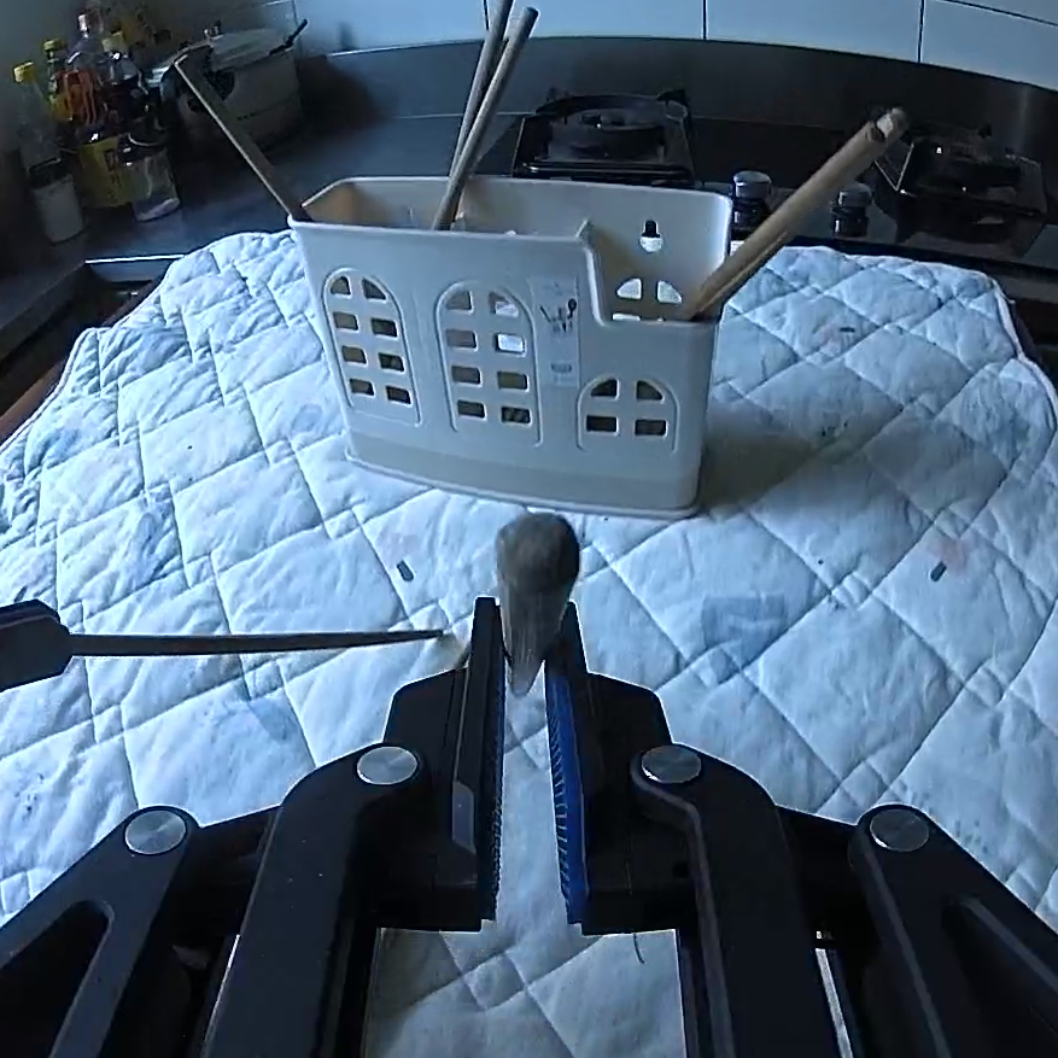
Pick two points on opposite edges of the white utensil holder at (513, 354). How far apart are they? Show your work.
True size ≈ 15.6 cm
Edge pixels: (490, 494), (513, 178)
Apparent size = √((513 − 490)² + (494 − 178)²) = 317 px
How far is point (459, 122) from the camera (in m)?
1.053
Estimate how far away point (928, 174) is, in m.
0.720
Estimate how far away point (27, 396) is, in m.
0.528
